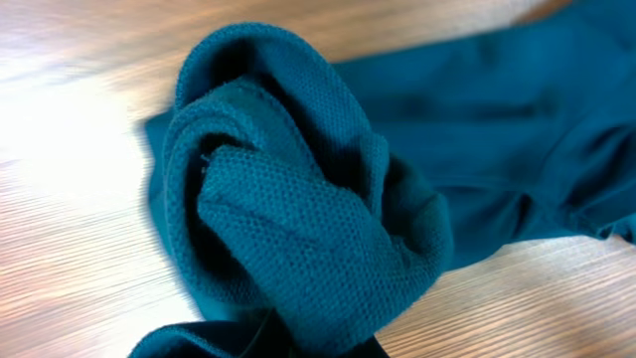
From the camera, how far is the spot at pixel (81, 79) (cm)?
19.8

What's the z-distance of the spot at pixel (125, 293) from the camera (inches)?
9.2

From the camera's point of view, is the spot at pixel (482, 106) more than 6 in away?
yes

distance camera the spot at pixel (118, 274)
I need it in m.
0.230

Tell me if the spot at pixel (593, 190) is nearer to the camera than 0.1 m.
no

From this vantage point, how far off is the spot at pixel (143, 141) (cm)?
21.2

